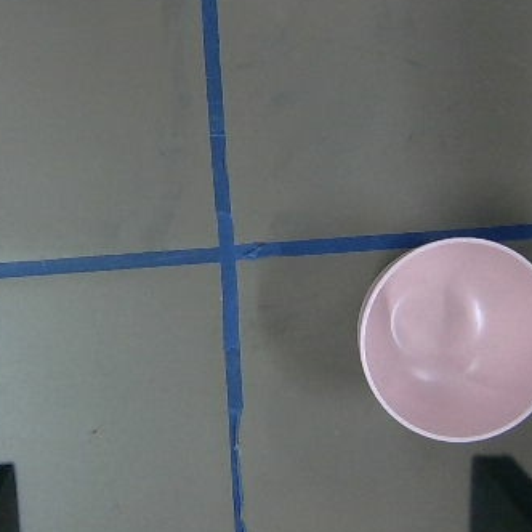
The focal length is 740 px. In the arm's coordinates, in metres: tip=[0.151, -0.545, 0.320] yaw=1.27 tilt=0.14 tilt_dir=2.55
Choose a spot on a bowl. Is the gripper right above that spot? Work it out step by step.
Bowl: pixel (460, 319)
Going straight down, the gripper lands at: (189, 312)
Gap right in the image ≈ 0.172 m
Gap up in the image ≈ -0.008 m
Image right, in the arm's axes = (cos(yaw), sin(yaw)) = (cos(1.27), sin(1.27)) = (0.296, 0.955)
Image up, in the arm's axes = (-sin(yaw), cos(yaw)) = (-0.955, 0.296)
Move = gap right × image right + gap up × image up = 0.172 × (0.296, 0.955) + (-0.008) × (-0.955, 0.296) = (0.059, 0.162) m
New position = tip + move = (0.151, -0.545) + (0.059, 0.162) = (0.210, -0.383) m
Distance to move = √(0.059² + 0.162²) = 0.172 m
Lined up (within 0.02 m)? 0.172 ≥ 0.02, so no
